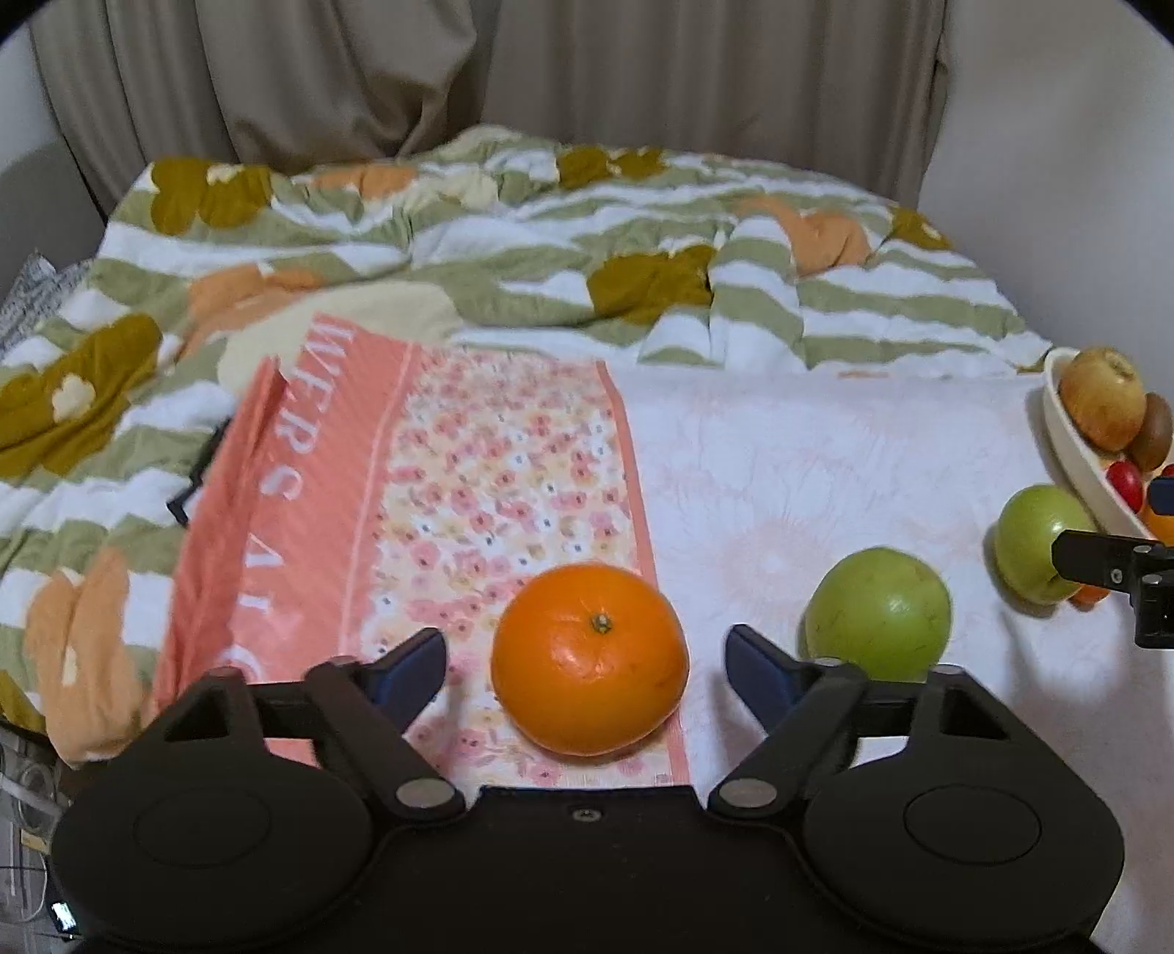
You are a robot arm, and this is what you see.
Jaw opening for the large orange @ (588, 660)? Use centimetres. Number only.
5.8
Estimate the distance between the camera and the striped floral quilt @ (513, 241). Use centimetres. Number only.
67.2
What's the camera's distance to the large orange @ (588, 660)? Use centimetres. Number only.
14.2
